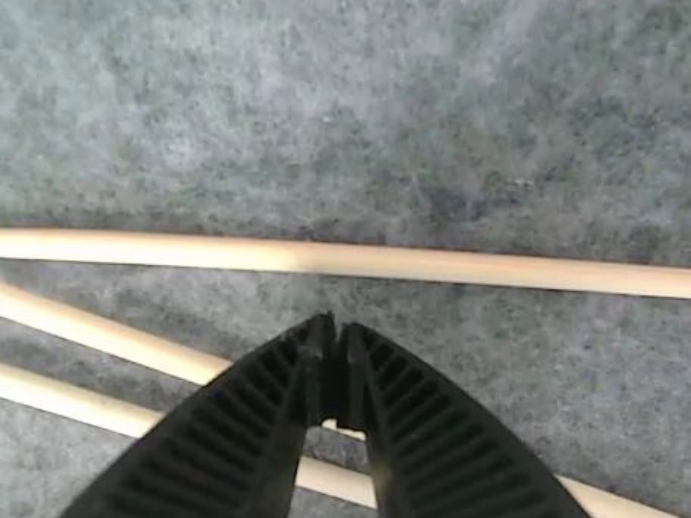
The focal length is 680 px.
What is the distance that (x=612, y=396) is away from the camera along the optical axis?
132 millimetres

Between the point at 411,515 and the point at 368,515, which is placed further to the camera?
the point at 368,515

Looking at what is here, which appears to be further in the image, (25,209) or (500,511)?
(25,209)

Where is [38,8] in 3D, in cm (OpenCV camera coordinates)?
(-5.1, -4.2, 11.7)

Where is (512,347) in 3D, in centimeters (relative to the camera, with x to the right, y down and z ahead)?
(3.2, 1.7, 12.9)

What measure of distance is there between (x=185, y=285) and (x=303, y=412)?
3.5 centimetres

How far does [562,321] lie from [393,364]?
0.038 meters

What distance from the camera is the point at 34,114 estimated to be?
0.122 metres

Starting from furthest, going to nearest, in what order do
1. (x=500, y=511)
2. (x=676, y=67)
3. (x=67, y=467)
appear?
1. (x=67, y=467)
2. (x=676, y=67)
3. (x=500, y=511)

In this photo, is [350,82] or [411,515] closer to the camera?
[411,515]

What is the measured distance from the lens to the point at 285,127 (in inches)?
4.76

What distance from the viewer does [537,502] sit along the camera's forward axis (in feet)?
0.268

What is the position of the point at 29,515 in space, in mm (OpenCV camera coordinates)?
(-62, 50, 141)

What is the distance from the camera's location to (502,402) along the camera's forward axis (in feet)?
0.434

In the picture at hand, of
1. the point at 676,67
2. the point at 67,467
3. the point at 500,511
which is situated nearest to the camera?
the point at 500,511

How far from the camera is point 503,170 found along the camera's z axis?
0.121 m

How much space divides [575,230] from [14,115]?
0.332 ft

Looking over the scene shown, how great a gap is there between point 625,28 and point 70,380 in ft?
0.392

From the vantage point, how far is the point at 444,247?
12.4 cm

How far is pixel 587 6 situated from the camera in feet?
0.372

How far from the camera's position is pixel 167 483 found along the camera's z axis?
0.085m

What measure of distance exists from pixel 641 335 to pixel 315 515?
0.240 feet
